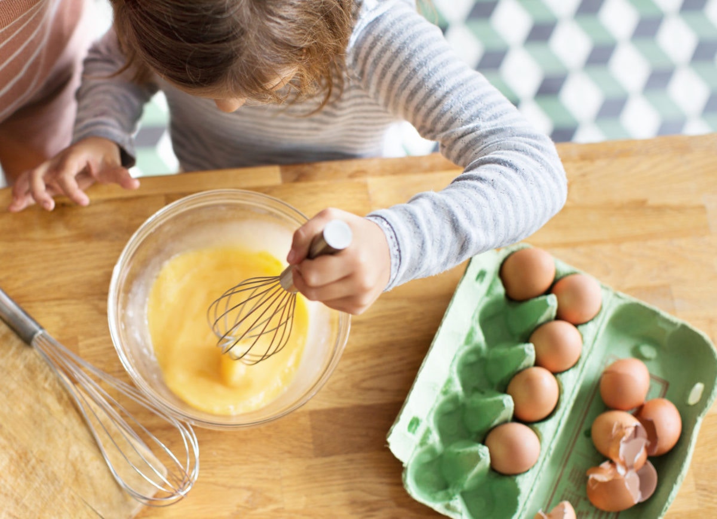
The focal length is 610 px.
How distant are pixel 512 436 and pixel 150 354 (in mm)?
413

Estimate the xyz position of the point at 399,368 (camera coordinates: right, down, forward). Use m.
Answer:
(0.05, 0.13, 0.73)

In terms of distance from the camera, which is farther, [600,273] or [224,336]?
[600,273]

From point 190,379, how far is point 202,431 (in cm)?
6

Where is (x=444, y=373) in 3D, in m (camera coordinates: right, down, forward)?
(0.10, 0.13, 0.71)

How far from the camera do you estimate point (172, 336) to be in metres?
0.69

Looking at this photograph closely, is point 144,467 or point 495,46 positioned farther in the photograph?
point 495,46

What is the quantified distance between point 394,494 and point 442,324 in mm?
201

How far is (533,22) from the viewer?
4.99 feet

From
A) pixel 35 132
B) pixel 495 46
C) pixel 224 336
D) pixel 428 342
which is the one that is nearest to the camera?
pixel 224 336

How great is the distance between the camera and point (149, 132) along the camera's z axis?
142 centimetres

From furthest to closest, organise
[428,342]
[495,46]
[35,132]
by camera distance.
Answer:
[495,46] > [35,132] > [428,342]

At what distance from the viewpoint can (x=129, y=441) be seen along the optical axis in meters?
0.67

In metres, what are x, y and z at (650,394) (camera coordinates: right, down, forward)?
(0.36, 0.17, 0.76)

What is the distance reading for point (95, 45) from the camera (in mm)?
823

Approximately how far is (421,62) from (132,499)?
0.56 m

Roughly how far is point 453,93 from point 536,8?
3.40 ft

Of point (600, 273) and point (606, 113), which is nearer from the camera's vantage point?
point (600, 273)

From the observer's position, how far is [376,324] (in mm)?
742

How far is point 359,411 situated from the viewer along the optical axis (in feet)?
2.35

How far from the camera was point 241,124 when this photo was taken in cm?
84

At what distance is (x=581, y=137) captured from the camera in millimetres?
1504

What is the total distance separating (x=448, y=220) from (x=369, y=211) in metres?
0.19
